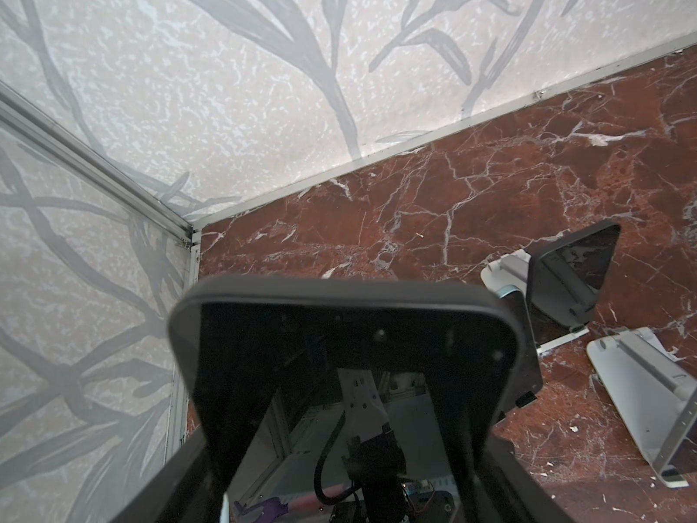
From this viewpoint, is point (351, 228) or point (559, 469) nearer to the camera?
point (559, 469)

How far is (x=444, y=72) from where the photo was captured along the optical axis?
0.451 meters

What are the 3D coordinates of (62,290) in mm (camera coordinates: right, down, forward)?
(-386, 36, 391)

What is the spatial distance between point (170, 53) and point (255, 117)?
126 millimetres

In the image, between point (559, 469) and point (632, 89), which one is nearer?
point (559, 469)

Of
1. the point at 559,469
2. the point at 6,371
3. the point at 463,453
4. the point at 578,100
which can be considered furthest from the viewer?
the point at 578,100

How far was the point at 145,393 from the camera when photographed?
1.521 feet

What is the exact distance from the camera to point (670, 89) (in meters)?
0.418

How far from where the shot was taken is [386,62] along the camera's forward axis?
42.5 centimetres

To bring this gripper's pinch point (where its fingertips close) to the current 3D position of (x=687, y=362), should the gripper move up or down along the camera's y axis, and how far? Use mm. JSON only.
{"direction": "down", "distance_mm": 45}

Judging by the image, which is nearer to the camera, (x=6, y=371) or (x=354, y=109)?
(x=6, y=371)

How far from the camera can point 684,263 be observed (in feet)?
1.095

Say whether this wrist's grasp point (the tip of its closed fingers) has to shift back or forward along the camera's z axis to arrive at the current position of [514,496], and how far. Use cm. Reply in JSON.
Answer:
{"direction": "back", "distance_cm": 3.7}

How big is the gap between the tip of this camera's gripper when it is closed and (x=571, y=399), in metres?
0.334

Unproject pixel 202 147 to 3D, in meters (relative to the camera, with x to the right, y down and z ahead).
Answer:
(-0.242, -0.178, 0.481)

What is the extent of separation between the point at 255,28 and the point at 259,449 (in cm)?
43.7

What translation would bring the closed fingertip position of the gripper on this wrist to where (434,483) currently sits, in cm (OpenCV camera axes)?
(2.4, 0.7, -1.5)

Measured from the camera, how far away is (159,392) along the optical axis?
48.6 centimetres

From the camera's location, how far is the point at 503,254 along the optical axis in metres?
0.394

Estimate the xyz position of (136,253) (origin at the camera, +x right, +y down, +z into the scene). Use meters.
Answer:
(-0.375, -0.014, 0.514)

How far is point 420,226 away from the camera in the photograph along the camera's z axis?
1.456 ft

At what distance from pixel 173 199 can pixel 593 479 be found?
2.314 feet

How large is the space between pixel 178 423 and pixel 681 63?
0.925 meters

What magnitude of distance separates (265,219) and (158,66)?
0.817 feet

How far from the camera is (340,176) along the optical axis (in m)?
0.528

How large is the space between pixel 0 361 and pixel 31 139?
0.269m

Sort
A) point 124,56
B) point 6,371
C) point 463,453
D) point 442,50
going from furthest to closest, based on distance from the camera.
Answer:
point 442,50 → point 124,56 → point 6,371 → point 463,453
